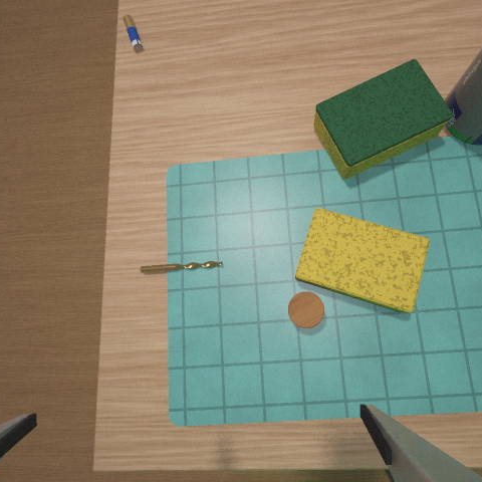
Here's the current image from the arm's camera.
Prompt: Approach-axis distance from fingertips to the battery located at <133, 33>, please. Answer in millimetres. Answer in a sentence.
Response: Ignoring sideways offset, the battery located at <133, 33> is ahead of the fingertips along the approach axis by 278 millimetres.

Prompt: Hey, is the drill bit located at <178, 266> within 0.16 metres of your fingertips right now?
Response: no

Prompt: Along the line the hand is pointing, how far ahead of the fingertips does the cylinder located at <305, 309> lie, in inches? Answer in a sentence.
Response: The approach depth from the fingertips to the cylinder located at <305, 309> is about 6.8 inches.

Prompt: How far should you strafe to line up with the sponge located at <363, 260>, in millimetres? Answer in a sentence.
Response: To line the gripper up with the sponge located at <363, 260>, it needs to move 107 millimetres to the right.

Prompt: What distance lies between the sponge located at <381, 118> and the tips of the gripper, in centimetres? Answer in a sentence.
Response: From the end effector fingertips to the sponge located at <381, 118> it is 28.0 centimetres.

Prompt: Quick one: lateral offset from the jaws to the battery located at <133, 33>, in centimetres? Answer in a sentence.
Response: Compared with the fingertips, the battery located at <133, 33> sits off to the side by 12.4 centimetres to the left.

